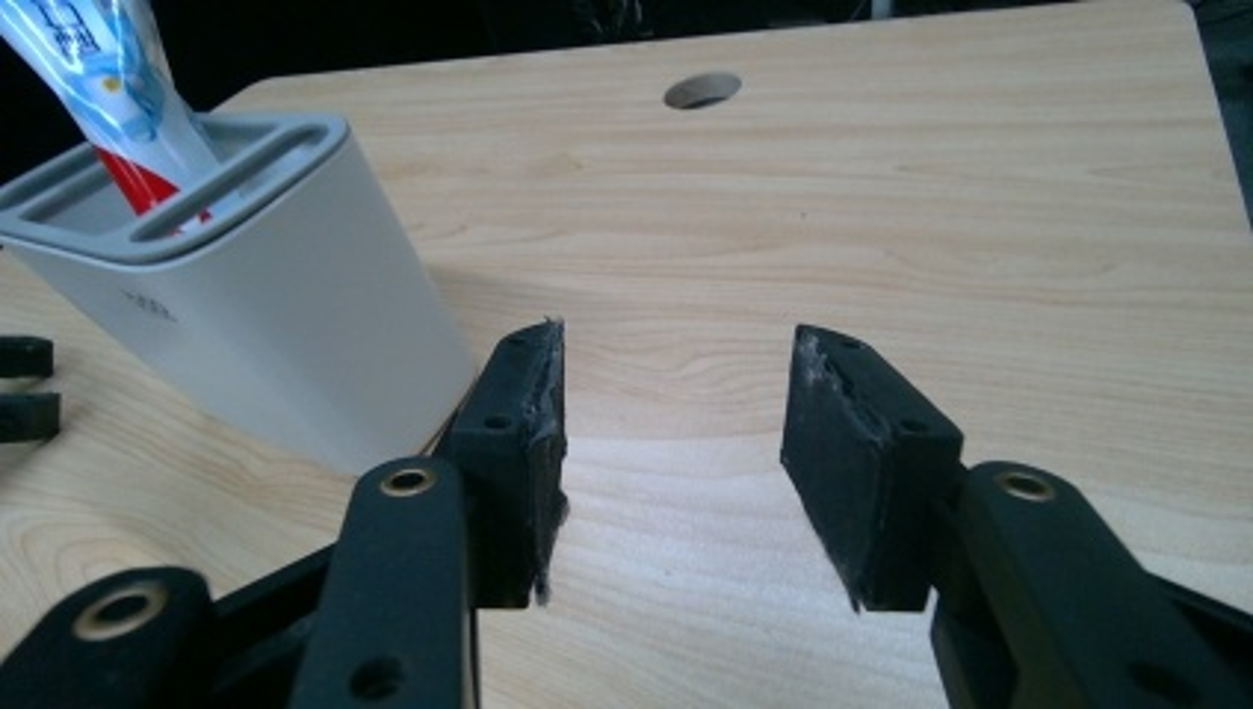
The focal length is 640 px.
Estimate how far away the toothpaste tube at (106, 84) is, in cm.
21.7
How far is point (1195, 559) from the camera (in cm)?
15.9
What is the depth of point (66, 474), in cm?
30.0
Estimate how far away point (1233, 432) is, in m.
0.178
